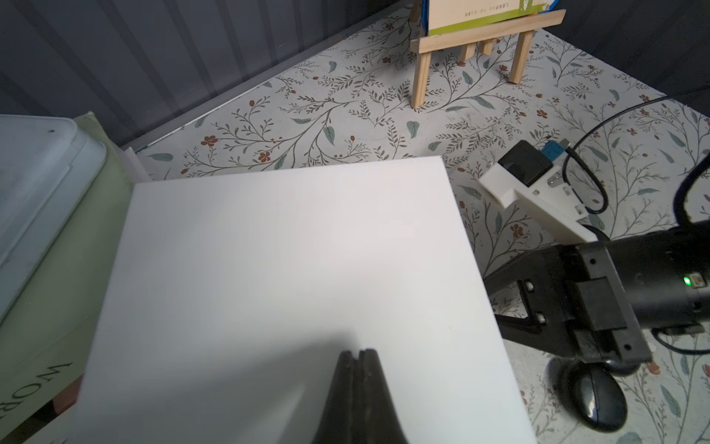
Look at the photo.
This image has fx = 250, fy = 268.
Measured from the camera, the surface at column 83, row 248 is 0.163m away.
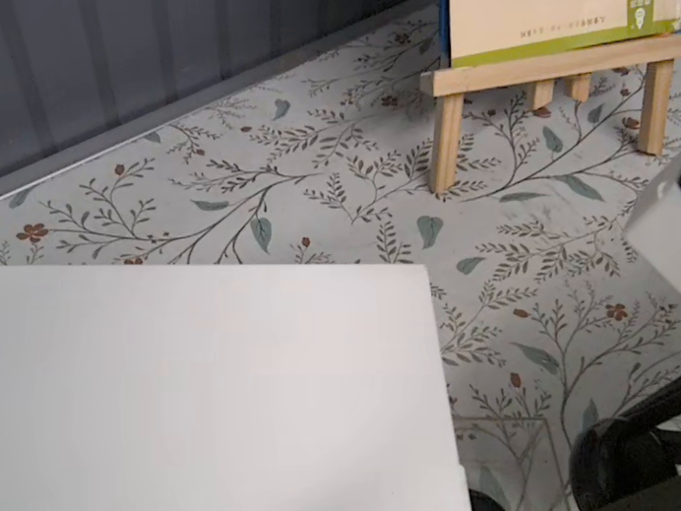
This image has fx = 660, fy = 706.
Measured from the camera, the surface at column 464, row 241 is 0.469m away.
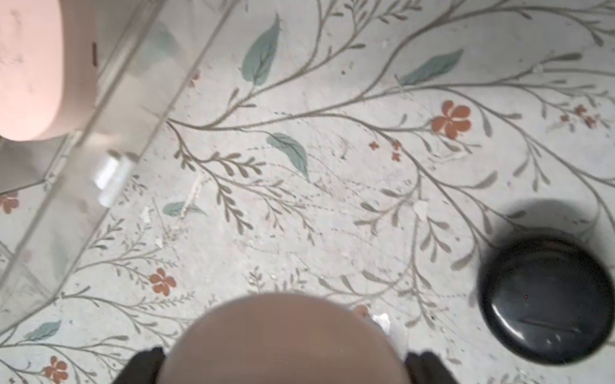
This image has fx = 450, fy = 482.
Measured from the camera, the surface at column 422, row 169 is 0.204m away.
